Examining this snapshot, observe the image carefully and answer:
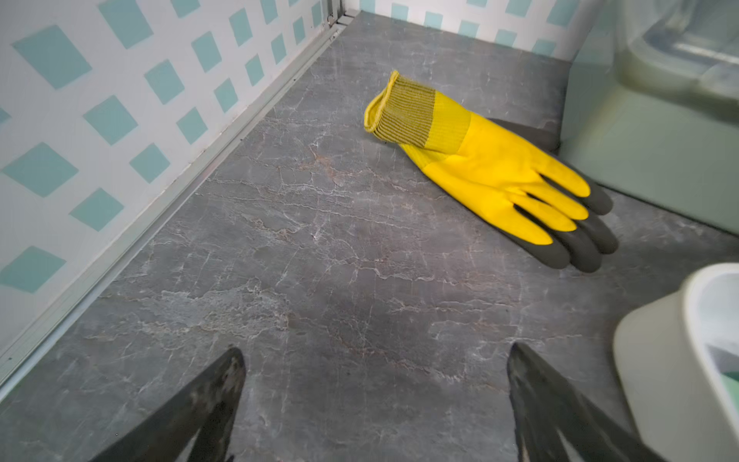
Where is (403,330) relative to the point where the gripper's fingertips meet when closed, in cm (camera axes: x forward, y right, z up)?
(8.6, 2.2, -1.8)

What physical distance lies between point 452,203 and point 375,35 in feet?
1.044

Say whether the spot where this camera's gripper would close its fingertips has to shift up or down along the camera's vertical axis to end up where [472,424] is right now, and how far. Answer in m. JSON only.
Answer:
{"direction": "down", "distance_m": 0.061}

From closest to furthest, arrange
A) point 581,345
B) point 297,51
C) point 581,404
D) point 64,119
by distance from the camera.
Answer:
point 581,404
point 581,345
point 64,119
point 297,51

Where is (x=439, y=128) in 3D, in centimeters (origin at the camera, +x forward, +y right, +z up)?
(23.4, 6.1, 8.3)

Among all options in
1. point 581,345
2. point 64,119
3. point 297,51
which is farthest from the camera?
point 297,51

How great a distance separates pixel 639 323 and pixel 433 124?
20.2 centimetres

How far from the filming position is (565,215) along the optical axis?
0.206 metres

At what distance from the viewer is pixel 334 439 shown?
15.0 cm

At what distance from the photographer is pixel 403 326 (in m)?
0.182

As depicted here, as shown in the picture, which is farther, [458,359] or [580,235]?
[580,235]

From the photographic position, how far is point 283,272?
0.200m

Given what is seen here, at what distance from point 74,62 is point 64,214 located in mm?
111

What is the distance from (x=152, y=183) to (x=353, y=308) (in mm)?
246

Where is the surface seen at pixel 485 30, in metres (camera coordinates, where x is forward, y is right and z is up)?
(0.399, 0.176, 0.282)

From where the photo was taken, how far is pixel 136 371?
0.165m

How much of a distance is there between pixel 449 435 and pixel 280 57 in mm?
447

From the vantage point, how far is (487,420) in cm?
15.6

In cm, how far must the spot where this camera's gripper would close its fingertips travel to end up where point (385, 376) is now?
8.2

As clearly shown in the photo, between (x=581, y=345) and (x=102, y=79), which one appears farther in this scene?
(x=102, y=79)

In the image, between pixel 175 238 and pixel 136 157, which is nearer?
pixel 175 238

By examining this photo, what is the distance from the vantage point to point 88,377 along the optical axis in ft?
0.532

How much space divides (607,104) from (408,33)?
1.047 ft

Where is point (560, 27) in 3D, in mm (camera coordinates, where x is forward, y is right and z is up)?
(361, 265, 260)

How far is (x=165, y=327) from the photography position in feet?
0.585

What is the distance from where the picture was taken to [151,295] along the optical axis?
19.0 centimetres

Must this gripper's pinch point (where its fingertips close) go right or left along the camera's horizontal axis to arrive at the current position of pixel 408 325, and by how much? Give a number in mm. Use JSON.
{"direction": "right", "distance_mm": 26}
